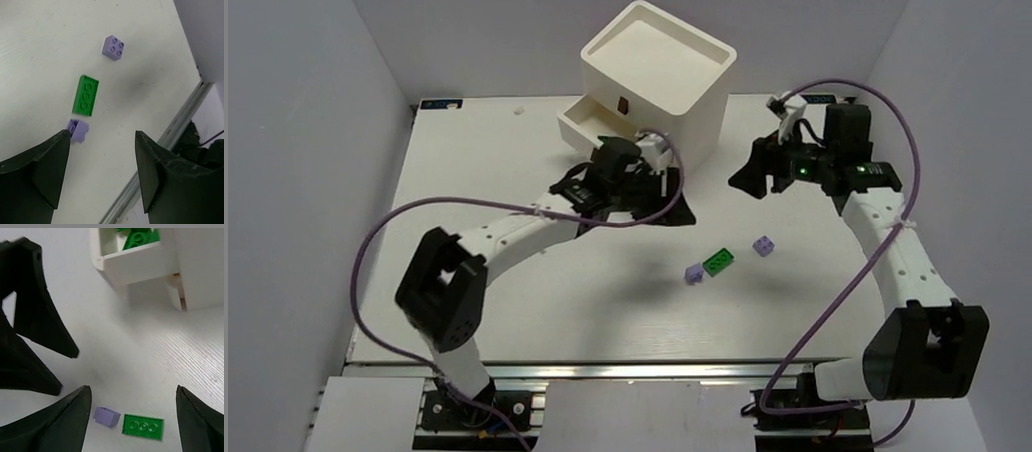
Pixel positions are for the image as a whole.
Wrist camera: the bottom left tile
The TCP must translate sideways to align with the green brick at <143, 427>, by 0.6 centimeters right.
